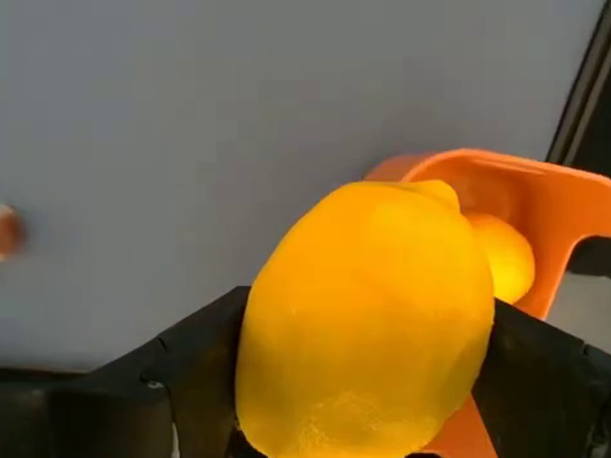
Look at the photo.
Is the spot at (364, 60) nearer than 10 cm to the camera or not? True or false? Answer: false
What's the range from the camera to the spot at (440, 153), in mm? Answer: Around 202 mm.
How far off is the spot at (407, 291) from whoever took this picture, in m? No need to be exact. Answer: Its depth is about 0.08 m.
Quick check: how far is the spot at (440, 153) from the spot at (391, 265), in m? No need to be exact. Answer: Close to 0.14 m.
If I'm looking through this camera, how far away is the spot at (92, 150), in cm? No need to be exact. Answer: Depth: 24 cm.
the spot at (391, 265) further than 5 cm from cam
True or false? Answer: true
